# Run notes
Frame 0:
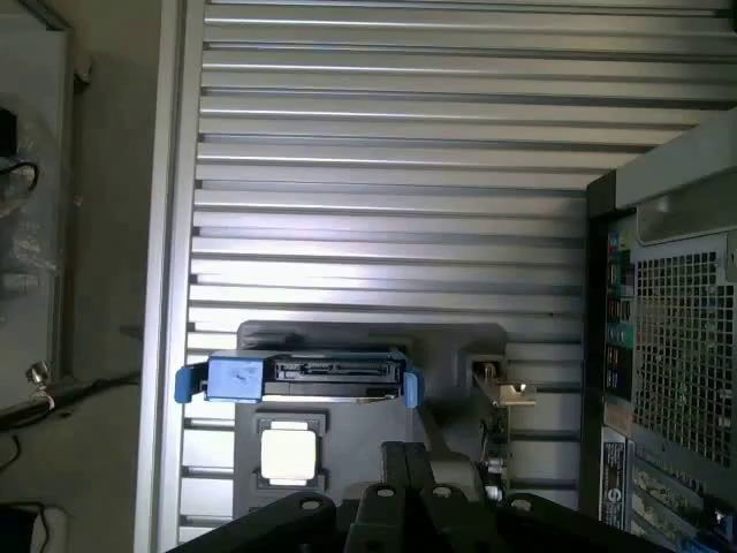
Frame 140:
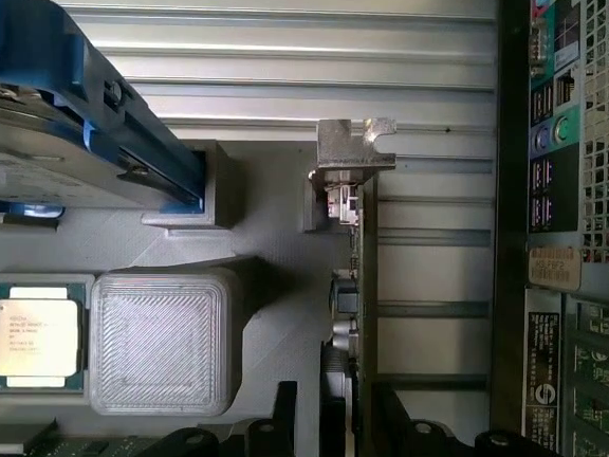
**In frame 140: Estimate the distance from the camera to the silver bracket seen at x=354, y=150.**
About 10.0 cm from the camera.

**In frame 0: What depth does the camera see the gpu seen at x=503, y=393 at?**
Around 24.4 cm.

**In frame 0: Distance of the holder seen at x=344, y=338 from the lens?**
That's 36.8 cm.

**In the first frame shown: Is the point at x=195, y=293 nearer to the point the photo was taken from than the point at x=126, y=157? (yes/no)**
Yes

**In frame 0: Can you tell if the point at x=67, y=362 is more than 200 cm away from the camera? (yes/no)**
No

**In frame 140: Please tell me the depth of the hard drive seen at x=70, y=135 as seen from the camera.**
The depth is 9.4 cm.

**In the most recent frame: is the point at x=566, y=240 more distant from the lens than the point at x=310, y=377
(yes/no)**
No

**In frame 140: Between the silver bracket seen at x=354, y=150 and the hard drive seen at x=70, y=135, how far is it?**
My estimate is 6.5 cm.

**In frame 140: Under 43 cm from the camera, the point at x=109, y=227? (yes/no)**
Yes

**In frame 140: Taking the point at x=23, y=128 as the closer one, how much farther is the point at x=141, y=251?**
13.0 cm farther.

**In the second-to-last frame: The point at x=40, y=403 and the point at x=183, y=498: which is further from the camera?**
The point at x=40, y=403 is farther.

